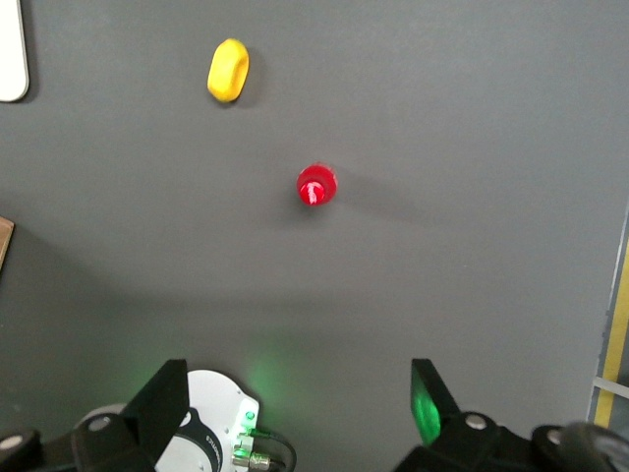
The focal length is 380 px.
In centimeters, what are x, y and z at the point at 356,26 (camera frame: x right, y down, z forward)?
(5.2, -29.6, 52.9)

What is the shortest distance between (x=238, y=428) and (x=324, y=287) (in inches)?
10.98

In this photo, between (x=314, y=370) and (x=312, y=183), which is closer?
(x=312, y=183)

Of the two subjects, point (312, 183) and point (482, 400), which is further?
point (482, 400)

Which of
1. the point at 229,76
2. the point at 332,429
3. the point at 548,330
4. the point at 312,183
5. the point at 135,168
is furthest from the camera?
the point at 332,429

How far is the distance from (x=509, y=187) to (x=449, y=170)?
3.79 inches

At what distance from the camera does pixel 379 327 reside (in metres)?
0.64

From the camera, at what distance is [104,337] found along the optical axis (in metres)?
0.66

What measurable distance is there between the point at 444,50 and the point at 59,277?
2.331ft

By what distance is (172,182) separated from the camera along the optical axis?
591 millimetres

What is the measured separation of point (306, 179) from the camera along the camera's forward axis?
0.42m

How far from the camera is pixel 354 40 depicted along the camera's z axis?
53.4 cm

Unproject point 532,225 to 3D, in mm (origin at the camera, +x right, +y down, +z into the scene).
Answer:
(332, -17, 587)

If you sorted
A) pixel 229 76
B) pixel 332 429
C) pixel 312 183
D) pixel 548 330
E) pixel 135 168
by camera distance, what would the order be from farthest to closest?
pixel 332 429 > pixel 548 330 > pixel 135 168 > pixel 229 76 > pixel 312 183

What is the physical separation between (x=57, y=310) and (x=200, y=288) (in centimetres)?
26.1

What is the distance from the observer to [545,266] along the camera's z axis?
601 mm

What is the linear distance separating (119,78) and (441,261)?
1.857ft

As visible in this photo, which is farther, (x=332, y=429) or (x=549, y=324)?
(x=332, y=429)

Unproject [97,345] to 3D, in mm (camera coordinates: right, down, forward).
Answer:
(-392, 194, 664)

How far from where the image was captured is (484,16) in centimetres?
52.1

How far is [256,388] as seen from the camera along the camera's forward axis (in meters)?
0.67

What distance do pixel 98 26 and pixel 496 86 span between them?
1.905 ft

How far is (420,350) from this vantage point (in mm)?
643
